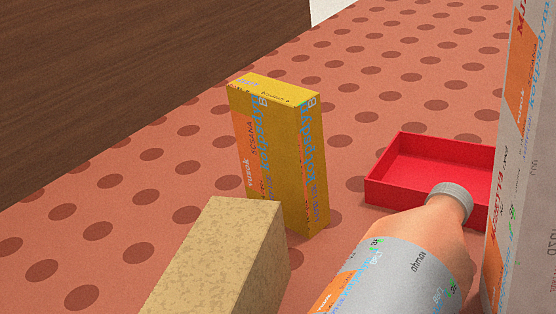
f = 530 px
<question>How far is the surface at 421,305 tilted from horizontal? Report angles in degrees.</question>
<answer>40</answer>
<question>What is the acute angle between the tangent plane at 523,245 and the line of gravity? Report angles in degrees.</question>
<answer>0</answer>
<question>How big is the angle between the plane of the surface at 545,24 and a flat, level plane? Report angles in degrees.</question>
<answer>90</answer>
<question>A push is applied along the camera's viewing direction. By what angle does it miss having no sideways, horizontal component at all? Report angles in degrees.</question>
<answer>58</answer>
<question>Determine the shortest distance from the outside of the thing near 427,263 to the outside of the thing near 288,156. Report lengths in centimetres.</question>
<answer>6</answer>
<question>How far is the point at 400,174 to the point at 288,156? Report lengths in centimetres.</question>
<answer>13</answer>
